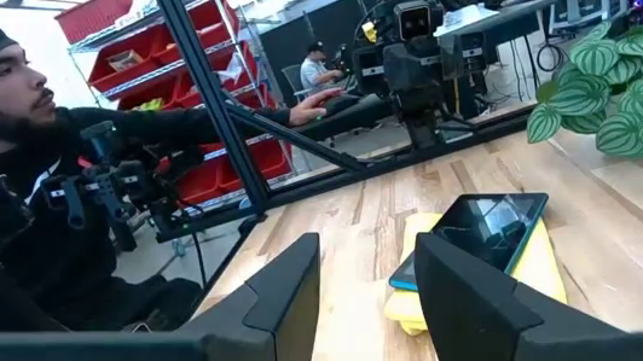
The nearer to the camera, of the spot at (x=169, y=54) and the spot at (x=625, y=41), is the spot at (x=625, y=41).
Straight-line distance, the spot at (x=169, y=54) to the spot at (x=341, y=187): 2252 mm.
Measured from the camera, the closer of the spot at (x=549, y=223) and the spot at (x=40, y=4) is the spot at (x=549, y=223).
The picture puts the spot at (x=249, y=303) at a depth of 65 mm.
Of the spot at (x=565, y=97) and the spot at (x=341, y=187), nearest the camera position is the spot at (x=565, y=97).
